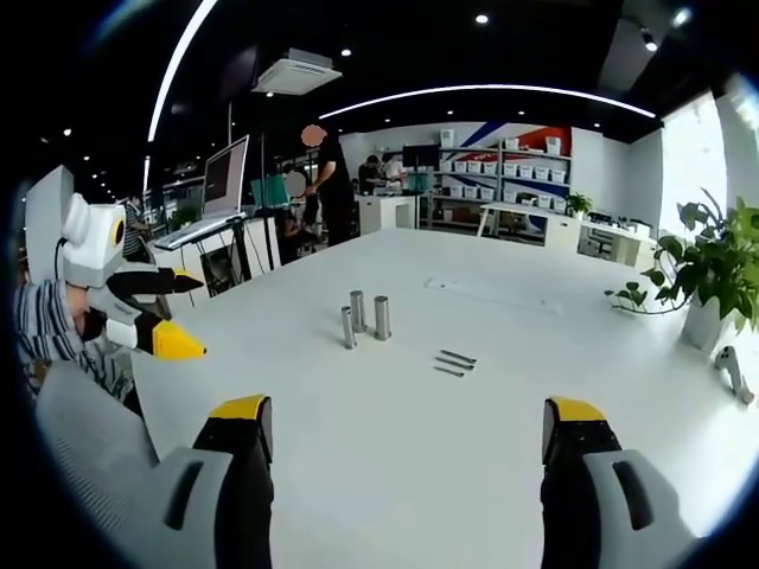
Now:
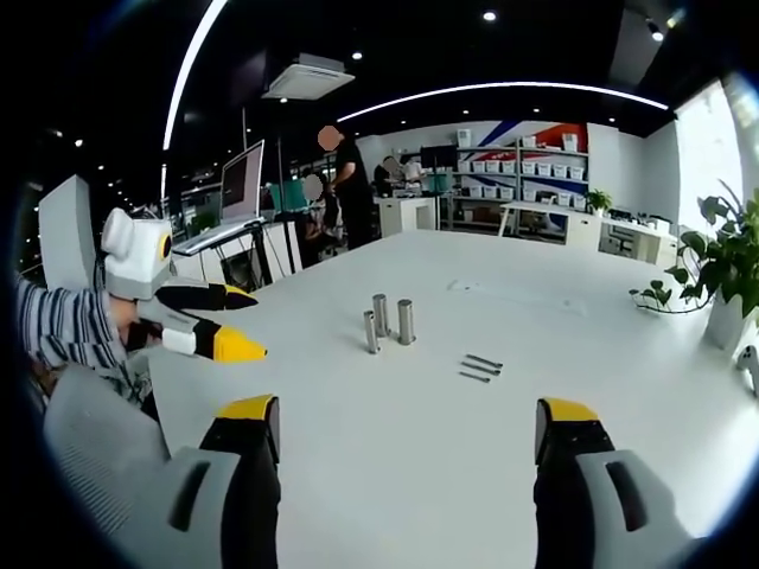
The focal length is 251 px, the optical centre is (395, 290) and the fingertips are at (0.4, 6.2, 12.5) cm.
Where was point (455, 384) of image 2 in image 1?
[430, 380]
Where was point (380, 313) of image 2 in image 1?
[357, 309]
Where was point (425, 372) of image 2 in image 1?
[401, 367]
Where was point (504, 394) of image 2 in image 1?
[480, 390]
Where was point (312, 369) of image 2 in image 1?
[291, 364]
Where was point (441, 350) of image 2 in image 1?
[417, 346]
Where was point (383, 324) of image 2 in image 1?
[360, 319]
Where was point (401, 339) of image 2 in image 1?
[377, 335]
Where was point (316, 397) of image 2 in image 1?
[295, 392]
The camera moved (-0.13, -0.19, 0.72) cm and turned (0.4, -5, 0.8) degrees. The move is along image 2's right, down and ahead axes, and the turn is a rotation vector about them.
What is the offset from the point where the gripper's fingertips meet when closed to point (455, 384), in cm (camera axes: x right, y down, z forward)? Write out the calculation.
Same point in image 1: (430, 380)
Lens distortion: small
Corrected for the turn = (430, 380) rotated by (-0.4, 5, -0.8) degrees = (454, 383)
Shift in x = 454 - 455 = -1 px, too small to triangulate
Estimated depth ≈ 28.0 cm
Right of the camera ≈ 7.1 cm
Down from the camera ≈ 11.2 cm
Offset = (right, down, depth) - fingertips = (7.1, 11.2, 28.0) - (0.4, 6.2, 12.5) = (6.7, 5.0, 15.5) cm
Between the fingers? no
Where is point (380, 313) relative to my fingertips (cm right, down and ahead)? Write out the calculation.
Same point in image 1: (357, 309)
Lens distortion: small
Corrected for the turn = (357, 309) rotated by (-0.4, 5, -0.8) degrees = (379, 311)
Shift in y = 311 - 313 = -2 px, too small to triangulate
Estimated depth ≈ 37.2 cm
Right of the camera = (x - centre x) · depth / focal length = (380 - 395) · 37.2 / 251 = -2.2 cm
Down from the camera = (y - centre y) · depth / focal length = (313 - 290) · 37.2 / 251 = 3.4 cm
Offset = (right, down, depth) - fingertips = (-2.2, 3.4, 37.2) - (0.4, 6.2, 12.5) = (-2.6, -2.8, 24.7) cm
Between the fingers? no
